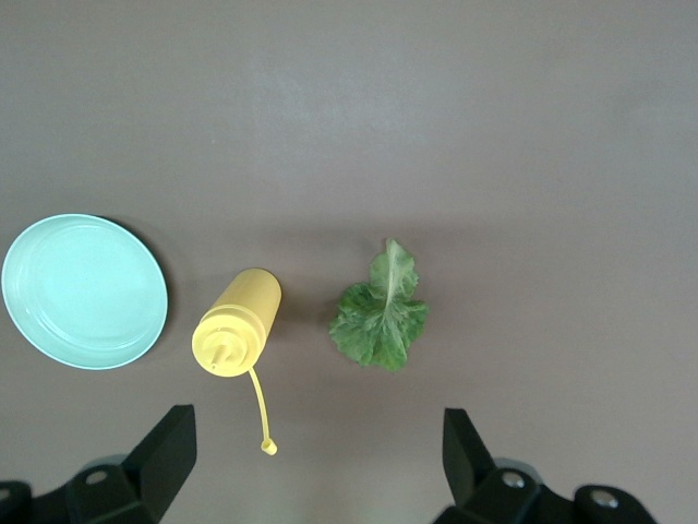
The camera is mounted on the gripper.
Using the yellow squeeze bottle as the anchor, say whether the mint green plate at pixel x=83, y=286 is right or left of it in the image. Left.
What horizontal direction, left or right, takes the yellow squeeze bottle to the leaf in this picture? Right.
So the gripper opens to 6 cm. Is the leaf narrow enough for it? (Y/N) N.
